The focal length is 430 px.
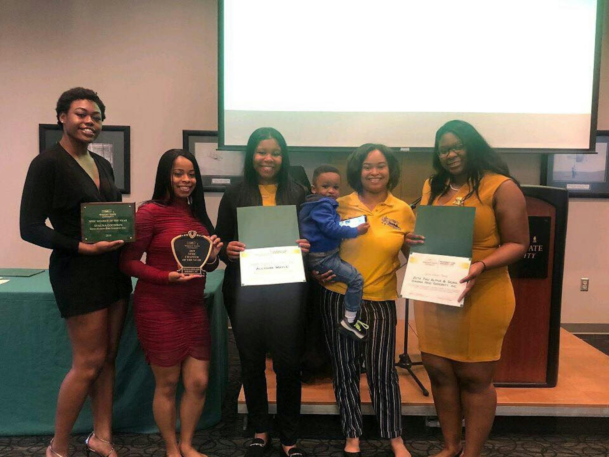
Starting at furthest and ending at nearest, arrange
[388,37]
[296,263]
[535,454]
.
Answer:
1. [388,37]
2. [535,454]
3. [296,263]

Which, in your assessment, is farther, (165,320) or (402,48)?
(402,48)

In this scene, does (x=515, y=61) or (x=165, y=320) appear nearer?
(x=165, y=320)

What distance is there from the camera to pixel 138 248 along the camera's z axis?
177cm

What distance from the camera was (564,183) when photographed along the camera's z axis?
3.63m

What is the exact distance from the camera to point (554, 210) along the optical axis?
92.7 inches

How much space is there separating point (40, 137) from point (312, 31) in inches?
93.8

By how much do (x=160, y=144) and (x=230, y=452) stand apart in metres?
2.49

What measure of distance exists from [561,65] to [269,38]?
2110mm

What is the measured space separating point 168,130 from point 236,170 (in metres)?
0.65

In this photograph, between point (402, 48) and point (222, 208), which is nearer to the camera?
point (222, 208)

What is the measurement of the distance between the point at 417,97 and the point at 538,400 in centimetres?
212

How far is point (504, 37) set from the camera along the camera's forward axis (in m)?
3.09

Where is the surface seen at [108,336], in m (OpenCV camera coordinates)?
(-0.86, 0.47, 1.88)

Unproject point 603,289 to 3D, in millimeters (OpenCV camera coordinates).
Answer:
(2628, 540, 3783)

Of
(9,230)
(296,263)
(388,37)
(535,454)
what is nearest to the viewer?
(296,263)

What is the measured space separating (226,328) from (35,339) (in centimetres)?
99

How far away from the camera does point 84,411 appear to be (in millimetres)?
2217

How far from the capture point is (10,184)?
11.9 feet

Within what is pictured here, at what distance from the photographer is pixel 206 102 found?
355 centimetres

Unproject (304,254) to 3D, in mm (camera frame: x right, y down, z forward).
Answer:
(2, 113, 1872)

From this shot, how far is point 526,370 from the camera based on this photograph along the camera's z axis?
2.41 meters

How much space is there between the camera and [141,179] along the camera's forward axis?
3.63 meters
